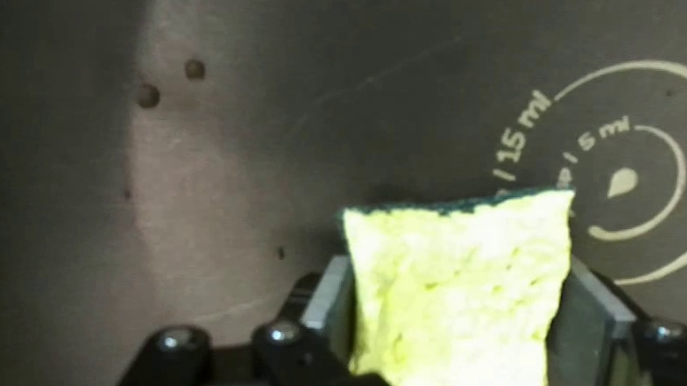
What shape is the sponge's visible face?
It is roughly square.

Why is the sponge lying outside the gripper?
It isn't outside; the sponge is held between the gripper's jaws.

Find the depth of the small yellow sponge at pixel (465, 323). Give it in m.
0.149 m, roughly.

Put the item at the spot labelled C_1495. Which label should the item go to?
C_1495

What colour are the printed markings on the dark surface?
They are a pale cream colour.

